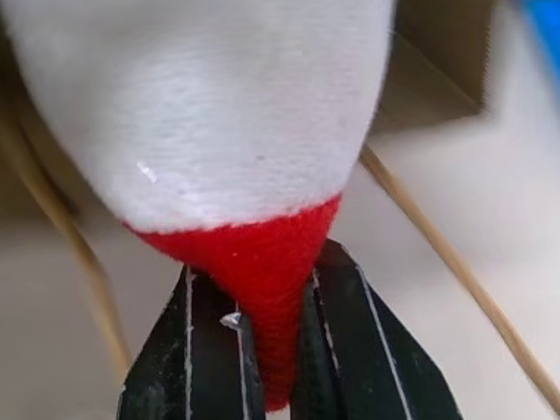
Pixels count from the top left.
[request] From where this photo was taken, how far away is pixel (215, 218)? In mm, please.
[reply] approximately 65 millimeters
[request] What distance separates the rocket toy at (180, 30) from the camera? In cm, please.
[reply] approximately 6.0 centimeters
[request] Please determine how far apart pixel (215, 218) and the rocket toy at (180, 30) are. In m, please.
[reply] approximately 0.021 meters
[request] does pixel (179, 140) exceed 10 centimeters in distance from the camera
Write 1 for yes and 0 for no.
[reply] 0
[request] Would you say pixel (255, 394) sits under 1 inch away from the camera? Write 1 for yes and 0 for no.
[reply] 0
